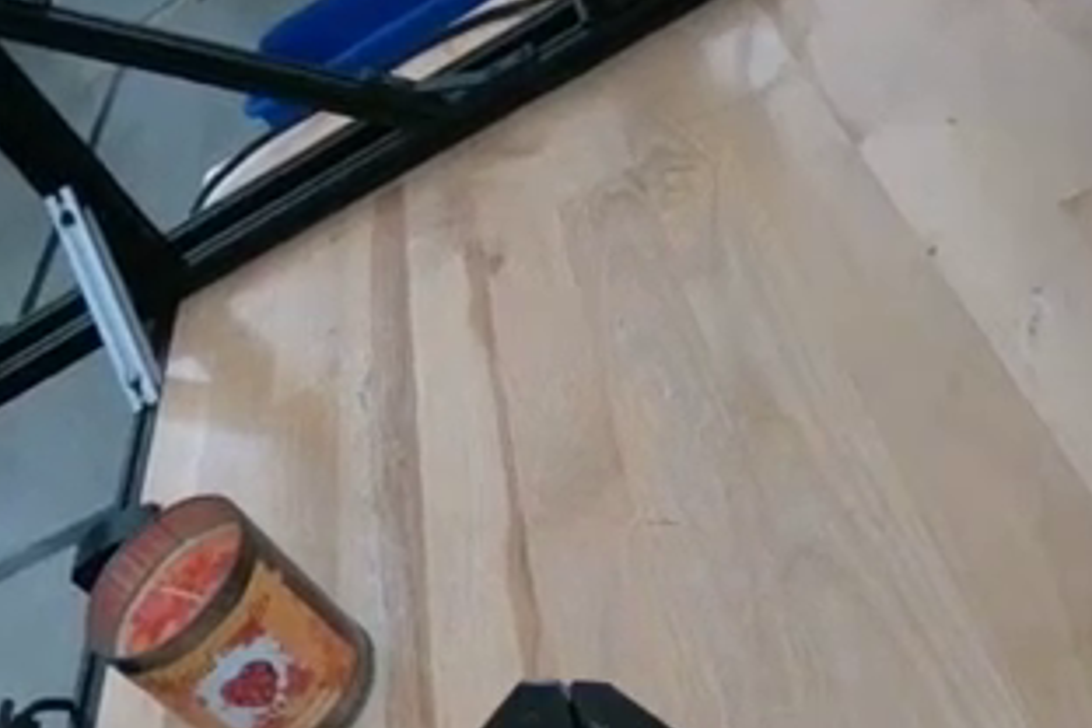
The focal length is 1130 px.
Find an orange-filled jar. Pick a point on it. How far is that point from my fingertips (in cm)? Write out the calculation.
Where the fingertips would meet: pixel (557, 726), depth: about 10.9 cm
Orange-filled jar: pixel (211, 617), depth: about 40.5 cm
Forward = object depth - fingertip depth = 40.5 - 10.9 = 29.6 cm
Right of the fingertips: about -9.5 cm
Down from the fingertips: about 1.2 cm
Distance = sqrt(forward^2 + right^2 + down^2) = sqrt(29.6^2 + (-9.5)^2 + 1.2^2) = 31.1 cm
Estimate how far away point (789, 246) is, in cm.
49.7
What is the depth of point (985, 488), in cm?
37.1
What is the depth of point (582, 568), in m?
0.443
